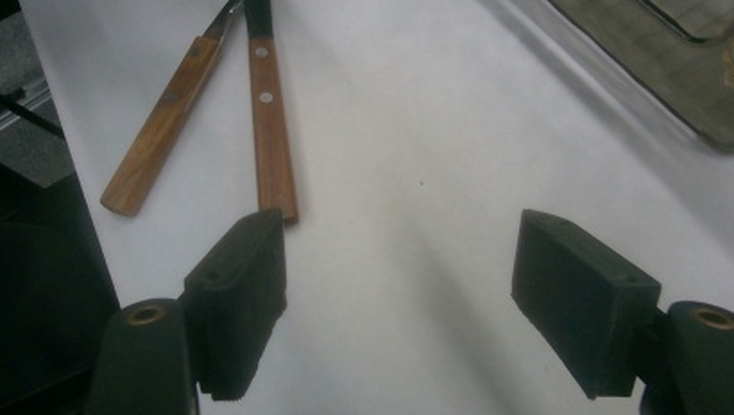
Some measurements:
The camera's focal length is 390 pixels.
> What depth does the camera see pixel (362, 74) at? Round it.
19 cm
> Measure how far pixel (369, 206) and pixel (362, 74) are from each other. Round it.
7 cm
> For this photo, is pixel (561, 244) or pixel (255, 74) closer to the camera?
Pixel (561, 244)
> Identify the one closer to the camera: pixel (457, 349) or pixel (369, 206).
Pixel (457, 349)
> From this vantage point, how far off is pixel (376, 346)? Round it.
15 cm
> Distance from camera to pixel (142, 211): does it exceed 12 cm? Yes or no?
Yes
